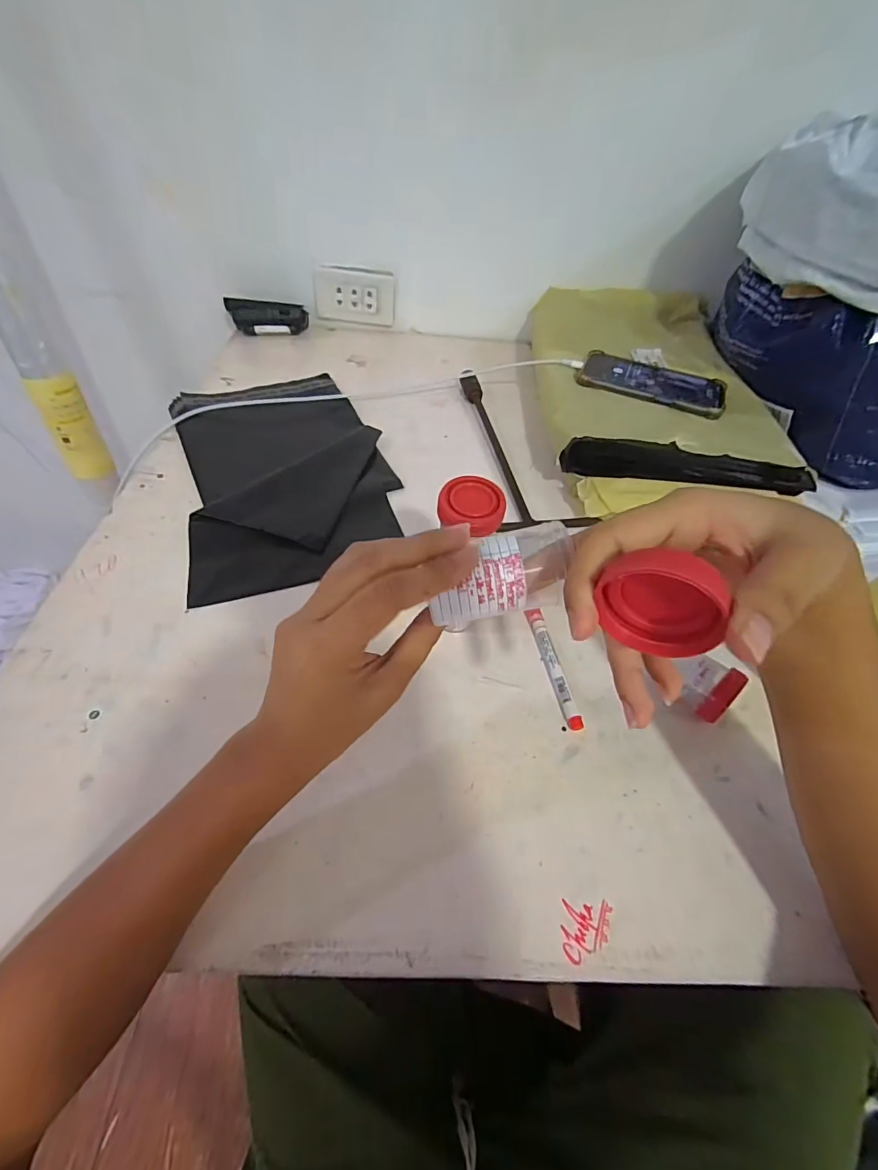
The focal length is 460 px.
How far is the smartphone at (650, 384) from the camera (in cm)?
55.1
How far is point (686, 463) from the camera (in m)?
0.46
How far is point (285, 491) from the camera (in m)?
0.48
